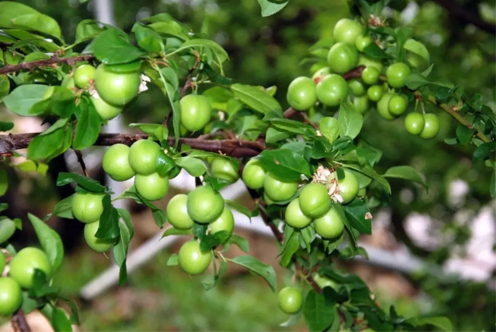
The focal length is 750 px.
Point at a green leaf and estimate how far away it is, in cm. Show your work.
Location: (122, 252)
Opposite edges: (120, 285), (123, 223)
Span in pixels = √((123 − 120)² + (285 − 223)²) = 62 px
Actual span ≈ 4.5 cm
Distance from the camera = focal length × actual span / span in pixels = 750 × 4.5 / 62 = 54.4 cm
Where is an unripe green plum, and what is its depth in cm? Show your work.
Location: (116, 85)
Opposite edges: (94, 80), (138, 91)
Span in pixels = √((138 − 94)² + (91 − 80)²) = 45 px
Actual span ≈ 3.0 cm
Distance from the camera = focal length × actual span / span in pixels = 750 × 3.0 / 45 = 50.0 cm
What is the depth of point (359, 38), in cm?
68.7
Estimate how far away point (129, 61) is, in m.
0.505
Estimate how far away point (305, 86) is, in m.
0.666
